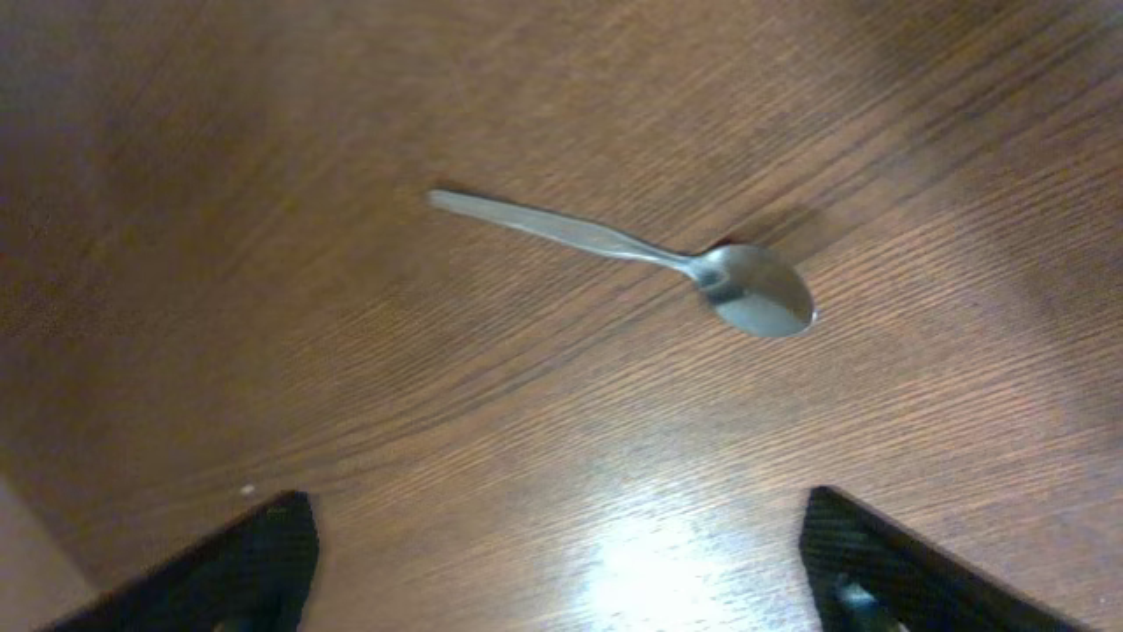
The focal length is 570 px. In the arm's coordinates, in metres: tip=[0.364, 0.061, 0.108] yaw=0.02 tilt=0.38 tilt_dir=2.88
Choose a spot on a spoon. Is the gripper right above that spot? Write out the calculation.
Spoon: pixel (755, 288)
Going straight down, the gripper lands at: (682, 307)
Error right in the image ≈ 0.023 m
Error up in the image ≈ 0.011 m
Image right, in the arm's axes = (cos(yaw), sin(yaw)) = (cos(0.02), sin(0.02)) = (1.000, 0.020)
Image up, in the arm's axes = (-sin(yaw), cos(yaw)) = (-0.020, 1.000)
Move = error right × image right + error up × image up = 0.023 × (1.000, 0.020) + 0.011 × (-0.020, 1.000) = (0.023, 0.011) m
New position = tip + move = (0.364, 0.061) + (0.023, 0.011) = (0.387, 0.072) m
Length of the move = √(0.023² + 0.011²) = 0.025 m
Lined up (within 0.02 m)? 0.025 ≥ 0.02, so no
